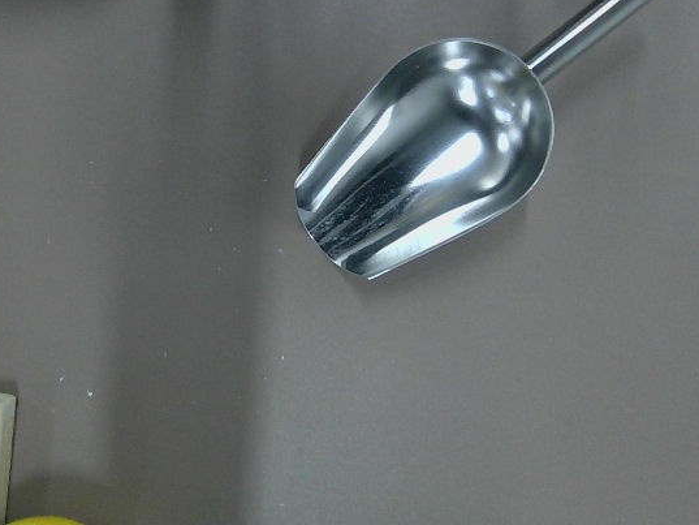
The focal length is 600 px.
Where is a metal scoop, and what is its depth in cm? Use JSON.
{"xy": [447, 143], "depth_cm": 33.1}
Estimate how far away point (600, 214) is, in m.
0.352
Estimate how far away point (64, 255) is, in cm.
36.5
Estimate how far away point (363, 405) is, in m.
0.356
